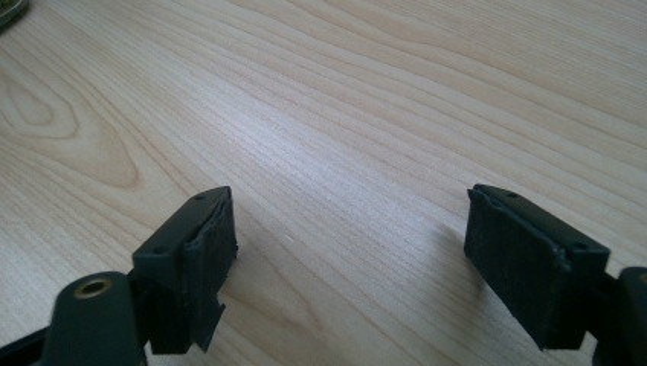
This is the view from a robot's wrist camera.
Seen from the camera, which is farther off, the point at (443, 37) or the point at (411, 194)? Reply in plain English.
The point at (443, 37) is the more distant one.
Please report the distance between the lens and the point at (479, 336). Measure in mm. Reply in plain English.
It's roughly 100 mm from the lens.
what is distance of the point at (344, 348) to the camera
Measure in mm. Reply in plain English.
98 mm.
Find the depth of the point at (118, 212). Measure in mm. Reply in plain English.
Its depth is about 117 mm.
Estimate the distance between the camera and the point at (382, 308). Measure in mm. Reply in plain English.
Close to 103 mm.
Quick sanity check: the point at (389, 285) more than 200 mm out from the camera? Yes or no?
no
